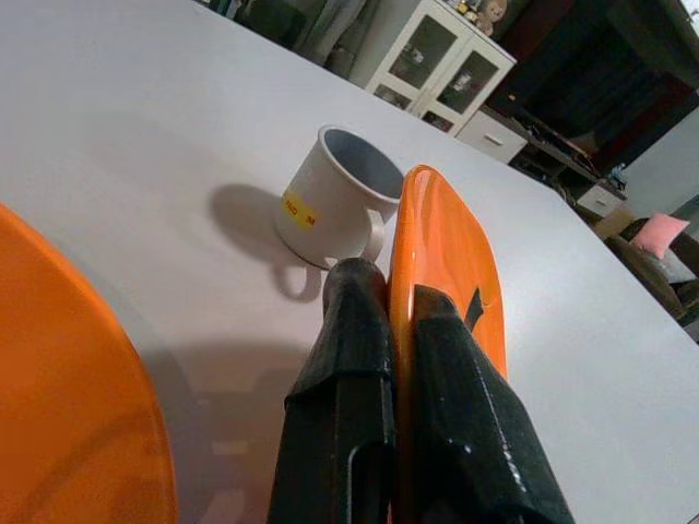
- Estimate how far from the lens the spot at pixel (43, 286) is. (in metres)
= 0.143
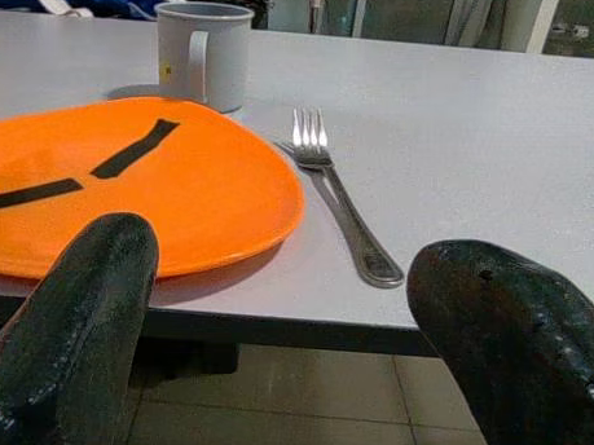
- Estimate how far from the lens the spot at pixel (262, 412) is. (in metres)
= 1.035
